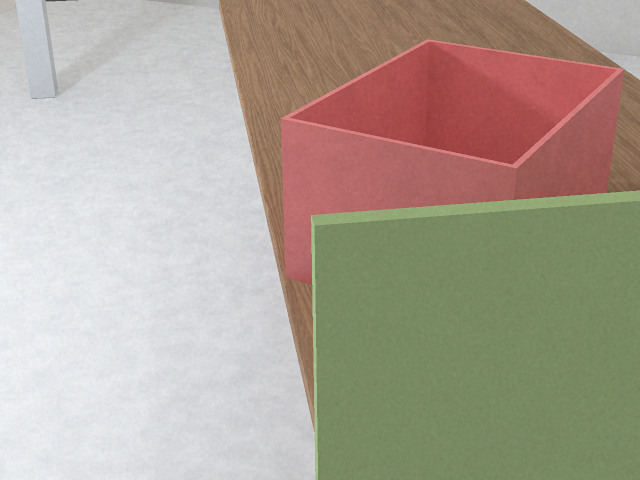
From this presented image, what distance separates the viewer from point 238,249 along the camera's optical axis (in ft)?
9.223

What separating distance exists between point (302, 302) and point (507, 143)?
452mm

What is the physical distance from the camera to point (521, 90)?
54.60 inches

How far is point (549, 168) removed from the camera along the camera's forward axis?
110.6cm

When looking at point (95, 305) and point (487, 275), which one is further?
point (95, 305)

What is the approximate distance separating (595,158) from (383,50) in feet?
3.165

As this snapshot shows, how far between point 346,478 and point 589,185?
1.939 ft

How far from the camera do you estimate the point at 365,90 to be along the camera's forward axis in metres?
1.295

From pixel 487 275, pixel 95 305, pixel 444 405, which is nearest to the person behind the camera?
pixel 487 275

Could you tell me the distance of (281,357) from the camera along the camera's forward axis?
2.312 meters

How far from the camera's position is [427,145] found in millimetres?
1509

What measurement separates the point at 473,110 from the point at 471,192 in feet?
1.409

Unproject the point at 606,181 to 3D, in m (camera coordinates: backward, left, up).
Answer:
(-1.370, -0.414, 0.085)

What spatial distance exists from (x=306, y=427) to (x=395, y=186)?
1.095 metres

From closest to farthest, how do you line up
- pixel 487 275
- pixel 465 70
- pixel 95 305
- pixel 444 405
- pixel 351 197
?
pixel 487 275
pixel 444 405
pixel 351 197
pixel 465 70
pixel 95 305

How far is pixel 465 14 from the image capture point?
2443 millimetres

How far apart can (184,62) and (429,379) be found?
12.503 feet

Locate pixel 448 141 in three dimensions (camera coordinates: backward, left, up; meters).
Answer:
(-1.486, -0.201, 0.154)

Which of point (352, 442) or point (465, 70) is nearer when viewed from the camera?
point (352, 442)

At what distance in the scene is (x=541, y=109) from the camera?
1.382 m

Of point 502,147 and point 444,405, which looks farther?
point 502,147

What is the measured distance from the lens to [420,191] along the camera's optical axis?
1078mm

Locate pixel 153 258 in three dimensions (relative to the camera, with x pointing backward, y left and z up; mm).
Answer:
(-2767, 486, -54)
